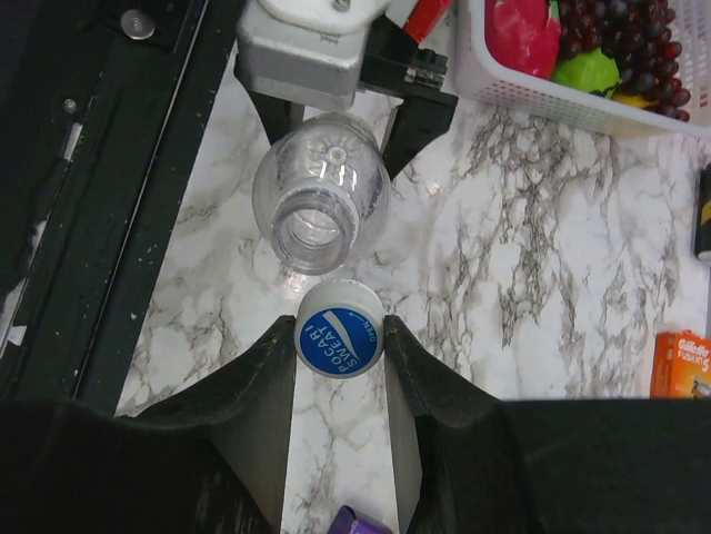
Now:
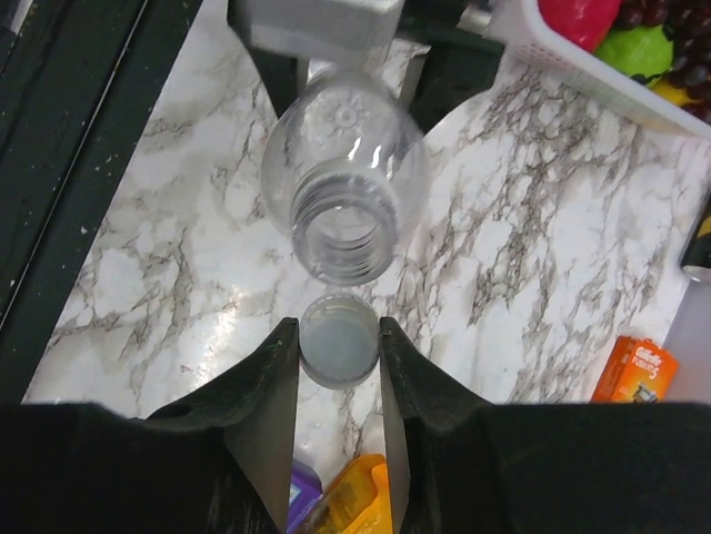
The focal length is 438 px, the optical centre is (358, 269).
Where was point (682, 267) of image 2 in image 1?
[697, 255]
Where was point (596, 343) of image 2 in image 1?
[635, 344]
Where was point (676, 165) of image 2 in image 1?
[657, 164]
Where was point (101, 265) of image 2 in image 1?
[152, 343]
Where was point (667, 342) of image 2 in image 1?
[708, 331]
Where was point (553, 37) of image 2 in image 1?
[510, 73]
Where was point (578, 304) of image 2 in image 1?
[605, 308]
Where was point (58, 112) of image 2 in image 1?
[104, 216]
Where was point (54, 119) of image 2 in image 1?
[102, 222]
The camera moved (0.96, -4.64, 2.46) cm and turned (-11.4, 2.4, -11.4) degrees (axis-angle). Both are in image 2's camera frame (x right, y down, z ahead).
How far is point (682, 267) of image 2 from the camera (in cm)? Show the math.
Same point in image 1: (697, 255)
Lens distortion: small
Corrected for the turn = (697, 255) rotated by (11.4, -2.4, 11.4) degrees = (677, 234)
Shift in y = 234 - 267 = -33 px
Pixels from centre = 234 - 269 = -35 px
Depth = (focal length * move down - pixels from centre * move ahead) / shift = (438 * (-4.64) - (-35) * 2.46) / (-33) = (-2032.32 - (-86.1)) / (-33) = -1946.22 / (-33) = 59.0 cm
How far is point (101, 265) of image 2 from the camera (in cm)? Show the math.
Same point in image 1: (152, 343)
Lens distortion: small
Corrected for the turn = (152, 343) rotated by (11.4, -2.4, 11.4) degrees = (128, 212)
Shift in y = 212 - 265 = -53 px
Pixels from centre = 212 - 269 = -57 px
Depth = (focal length * move down - pixels from centre * move ahead) / shift = (438 * (-4.64) - (-57) * 2.46) / (-53) = (-2032.32 - (-140.22)) / (-53) = -1892.1 / (-53) = 35.7 cm
